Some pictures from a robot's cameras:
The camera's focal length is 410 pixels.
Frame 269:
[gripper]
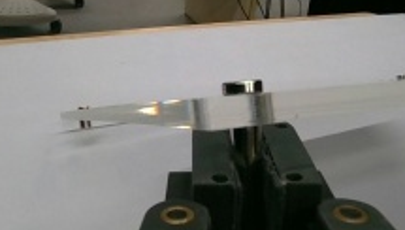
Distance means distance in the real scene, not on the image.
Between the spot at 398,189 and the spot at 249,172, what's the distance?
223 millimeters
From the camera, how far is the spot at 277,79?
390 millimeters
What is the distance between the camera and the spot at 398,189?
276 millimeters
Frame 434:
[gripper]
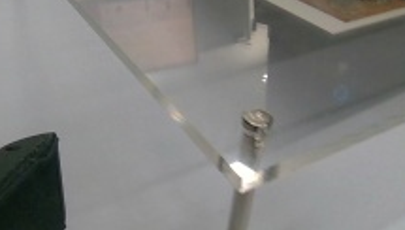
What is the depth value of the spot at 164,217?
154 millimeters
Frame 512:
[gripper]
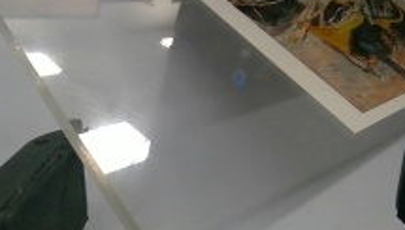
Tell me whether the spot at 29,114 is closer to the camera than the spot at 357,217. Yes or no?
Yes
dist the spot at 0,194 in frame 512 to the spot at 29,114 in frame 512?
75 millimeters
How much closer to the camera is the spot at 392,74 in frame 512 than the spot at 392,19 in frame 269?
401 millimeters
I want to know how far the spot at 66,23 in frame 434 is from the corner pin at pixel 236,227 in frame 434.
149 millimeters
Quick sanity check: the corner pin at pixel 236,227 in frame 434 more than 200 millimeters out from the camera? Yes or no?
No
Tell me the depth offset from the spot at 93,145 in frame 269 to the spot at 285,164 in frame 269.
-195 millimeters
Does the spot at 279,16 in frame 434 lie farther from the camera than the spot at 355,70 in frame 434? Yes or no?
Yes
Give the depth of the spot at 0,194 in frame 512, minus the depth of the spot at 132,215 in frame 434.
-87 millimeters
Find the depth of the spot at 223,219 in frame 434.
158 millimeters
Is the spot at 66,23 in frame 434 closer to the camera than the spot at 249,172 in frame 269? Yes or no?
No
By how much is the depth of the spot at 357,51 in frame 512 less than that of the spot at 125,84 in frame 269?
165 millimeters
